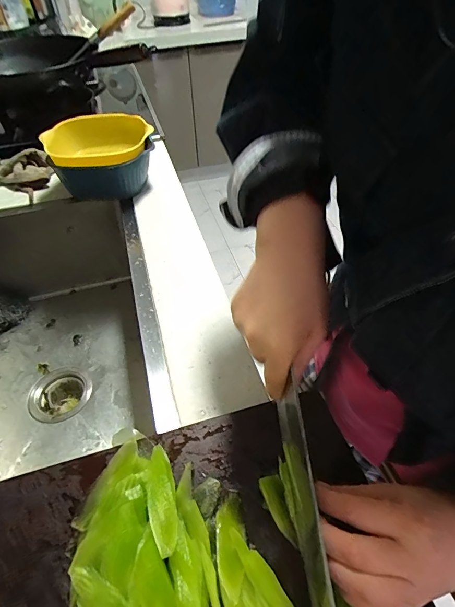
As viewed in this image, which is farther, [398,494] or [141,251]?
[141,251]

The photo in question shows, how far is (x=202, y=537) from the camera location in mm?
263

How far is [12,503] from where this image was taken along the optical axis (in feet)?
0.961

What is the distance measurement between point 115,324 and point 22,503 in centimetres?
44.2

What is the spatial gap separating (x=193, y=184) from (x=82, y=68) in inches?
46.70

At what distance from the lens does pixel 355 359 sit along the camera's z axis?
1.076 ft

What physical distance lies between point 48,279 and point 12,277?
2.96 inches

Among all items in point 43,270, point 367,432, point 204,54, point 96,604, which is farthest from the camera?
point 204,54

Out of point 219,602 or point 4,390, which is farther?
point 4,390

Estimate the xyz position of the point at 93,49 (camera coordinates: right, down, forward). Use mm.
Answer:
(-310, -587, 837)

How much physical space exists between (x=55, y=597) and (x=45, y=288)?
72.9 centimetres

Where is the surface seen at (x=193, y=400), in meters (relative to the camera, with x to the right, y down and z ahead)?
(-0.036, 0.104, 0.387)

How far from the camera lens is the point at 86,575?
0.235 m

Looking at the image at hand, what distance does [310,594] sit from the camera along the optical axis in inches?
9.29

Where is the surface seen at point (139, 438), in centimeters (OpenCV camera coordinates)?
(-7.9, 12.2, 32.7)

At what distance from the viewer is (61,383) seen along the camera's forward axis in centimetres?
64.9

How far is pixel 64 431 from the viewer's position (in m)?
0.576

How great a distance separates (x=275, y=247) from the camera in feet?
0.864

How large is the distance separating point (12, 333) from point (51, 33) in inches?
45.33

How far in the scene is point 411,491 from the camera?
0.827ft

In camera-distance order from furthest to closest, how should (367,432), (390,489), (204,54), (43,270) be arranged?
(204,54) → (43,270) → (367,432) → (390,489)

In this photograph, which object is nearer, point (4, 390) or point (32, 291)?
point (4, 390)

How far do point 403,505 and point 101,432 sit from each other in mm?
466
